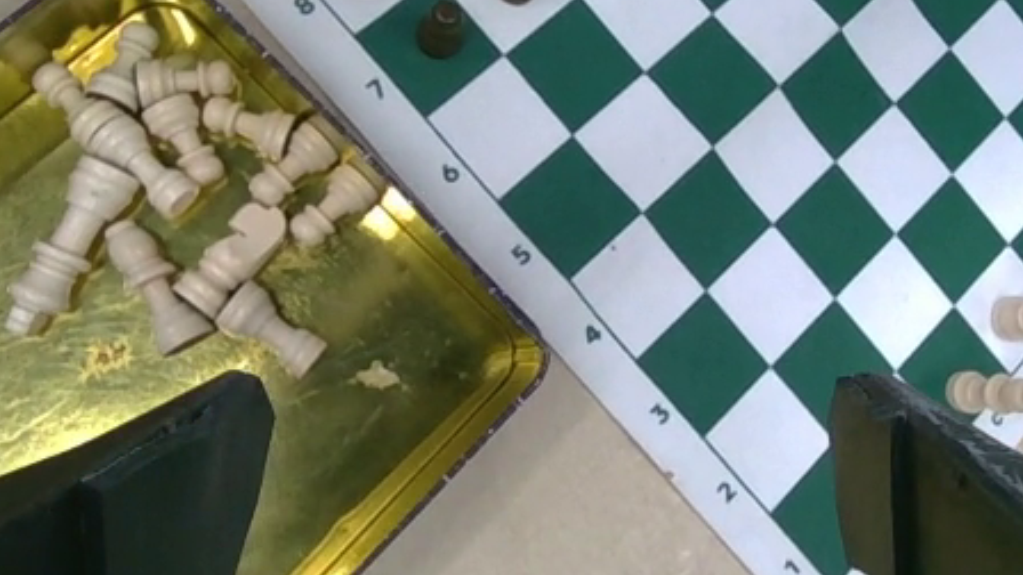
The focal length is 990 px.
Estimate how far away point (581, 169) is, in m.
0.347
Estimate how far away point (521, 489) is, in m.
0.328
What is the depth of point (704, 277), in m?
0.354
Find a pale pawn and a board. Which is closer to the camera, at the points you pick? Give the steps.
Pale pawn: at (138, 258), depth ≈ 28.9 cm
Board: at (823, 122), depth ≈ 37.7 cm
Compare the depths: 28.9 < 37.7
Closer: pale pawn
